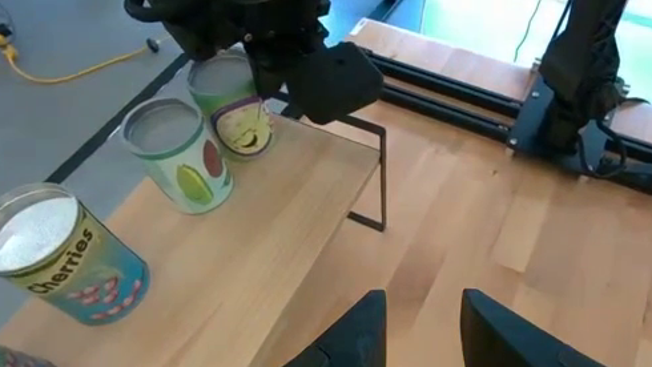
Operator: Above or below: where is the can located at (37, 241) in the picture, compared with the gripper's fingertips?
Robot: above
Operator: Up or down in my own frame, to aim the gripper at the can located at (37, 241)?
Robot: down
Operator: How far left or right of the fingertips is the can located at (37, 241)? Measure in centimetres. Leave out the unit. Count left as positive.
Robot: +23.2
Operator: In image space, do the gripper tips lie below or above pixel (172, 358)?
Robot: above
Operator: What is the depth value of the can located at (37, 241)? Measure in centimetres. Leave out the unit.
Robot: 27.5
